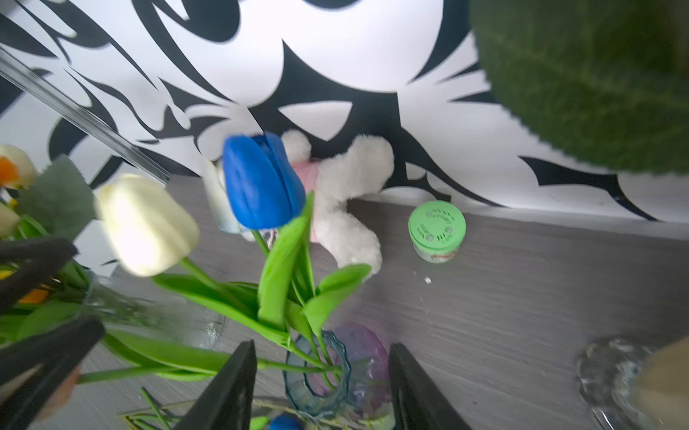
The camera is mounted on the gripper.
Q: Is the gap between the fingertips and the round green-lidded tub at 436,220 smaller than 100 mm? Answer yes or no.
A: No.
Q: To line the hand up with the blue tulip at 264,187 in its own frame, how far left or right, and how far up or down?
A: 2.8 cm left, 5.4 cm up.
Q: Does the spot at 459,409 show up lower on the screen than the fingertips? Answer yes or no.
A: Yes.
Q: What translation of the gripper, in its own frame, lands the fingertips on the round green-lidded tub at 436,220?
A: 13.5 cm right, 5.6 cm down, 21.8 cm forward.
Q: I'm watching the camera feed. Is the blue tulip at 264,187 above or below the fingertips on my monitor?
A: Above.
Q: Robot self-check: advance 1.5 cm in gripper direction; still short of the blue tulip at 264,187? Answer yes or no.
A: Yes.
